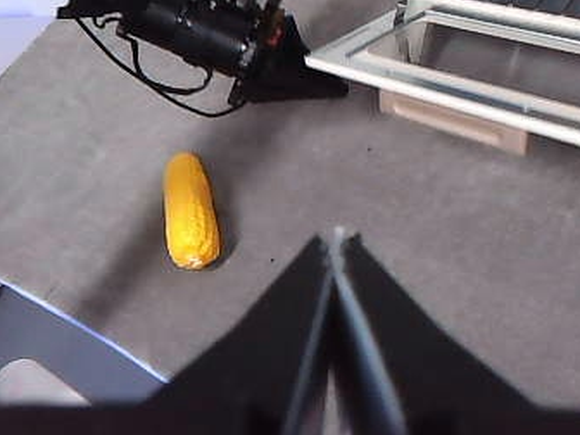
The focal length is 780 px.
The real-world width of the yellow corn cob is close to 0.043 metres.
Looking through the camera, the yellow corn cob is about 0.699 metres away.
